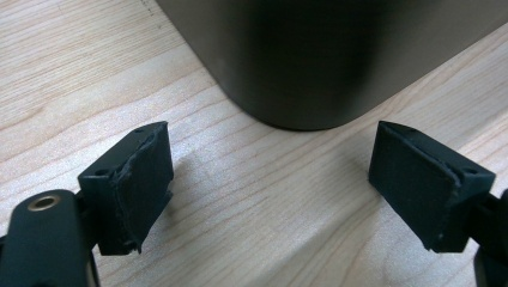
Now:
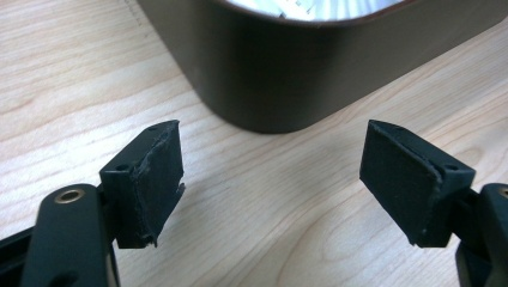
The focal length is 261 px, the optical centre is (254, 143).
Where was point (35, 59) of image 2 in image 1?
[43, 62]
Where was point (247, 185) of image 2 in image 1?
[287, 194]
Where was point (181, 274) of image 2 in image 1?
out of view
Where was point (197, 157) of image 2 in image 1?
[227, 162]
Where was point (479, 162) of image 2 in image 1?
out of view
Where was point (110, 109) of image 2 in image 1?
[127, 113]
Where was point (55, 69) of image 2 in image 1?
[65, 72]
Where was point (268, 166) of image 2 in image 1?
[311, 170]
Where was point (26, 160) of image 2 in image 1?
[41, 176]
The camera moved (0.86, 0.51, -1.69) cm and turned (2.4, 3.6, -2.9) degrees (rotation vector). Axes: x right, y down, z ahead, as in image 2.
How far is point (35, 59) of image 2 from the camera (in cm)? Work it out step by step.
Same point in image 1: (43, 62)
Lens distortion: small
Without the rotation = (43, 62) rotated by (-2.4, -3.6, 2.9) degrees = (22, 58)
Disparity in x = 22 - 35 = -13 px
Pixels from centre = 22 - 254 = -232 px
Depth = (focal length × move right - pixels from centre × move ahead) / disparity = (261 × 0.86 - (-232) × (-1.69)) / (-13) = (224.46 - 392.08) / (-13) = -167.62 / (-13) = 12.9 cm
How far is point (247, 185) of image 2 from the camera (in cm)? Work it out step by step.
Same point in image 1: (287, 194)
Lens distortion: small
Without the rotation = (287, 194) rotated by (-2.4, -3.6, 2.9) degrees = (268, 206)
Disparity in x = 268 - 247 = 21 px
Pixels from centre = 268 - 254 = 14 px
Depth = (focal length × move right - pixels from centre × move ahead) / disparity = (261 × 0.86 - 14 × (-1.69)) / 21 = (224.46 - (-23.66)) / 21 = 248.12 / 21 = 11.8 cm
